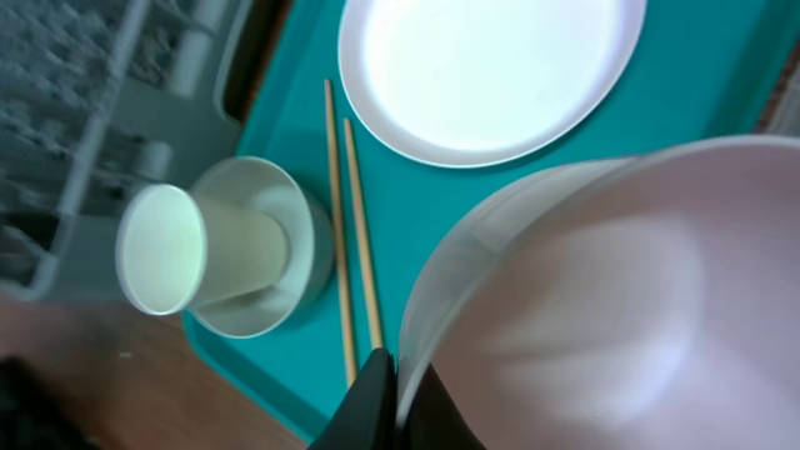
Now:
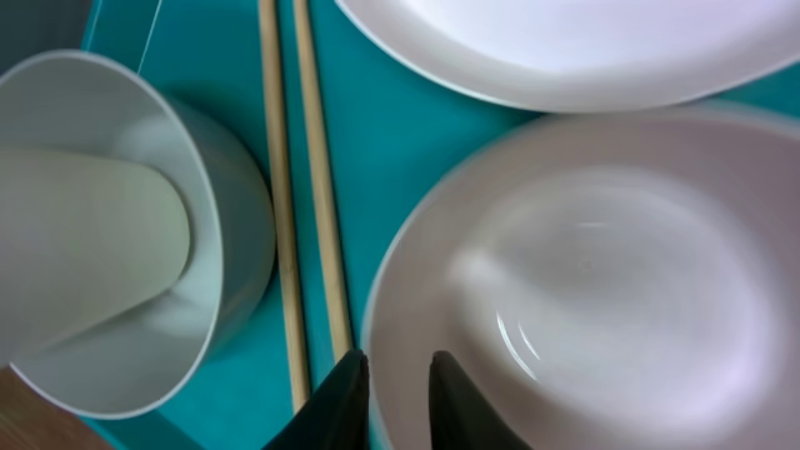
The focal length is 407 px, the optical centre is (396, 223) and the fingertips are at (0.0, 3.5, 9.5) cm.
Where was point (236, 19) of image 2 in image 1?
[315, 138]
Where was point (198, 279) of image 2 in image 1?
[291, 276]
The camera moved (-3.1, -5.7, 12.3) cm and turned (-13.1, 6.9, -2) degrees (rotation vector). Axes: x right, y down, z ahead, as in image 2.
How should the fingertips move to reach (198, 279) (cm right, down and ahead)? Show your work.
In image 1: (291, 276)
Lens distortion: small
With the camera's turn undone = (291, 276) rotated by (13.1, -6.9, 2) degrees = (237, 178)
Parallax in y = 178 - 279 = -101 px
Pixels from centre = 178 - 223 = -45 px
Depth = (focal length · move down - pixels from centre · move ahead) / parallax = (407 · (-5.7) - (-45) · 12.3) / (-101) = (-2319.9 - (-553.5)) / (-101) = -1766.4 / (-101) = 17.5 cm
Right of the camera = (x - centre x) · depth / focal length = (198 - 396) · 17.5 / 407 = -8.5 cm
Down from the camera = (y - centre y) · depth / focal length = (279 - 223) · 17.5 / 407 = 2.4 cm
From the fingertips = (right, down, depth) - fingertips = (-8.5, 2.4, 17.5) - (0.0, 3.5, 9.5) = (-8.5, -1.1, 8.0) cm
Would closing now pinch that exact spot? no
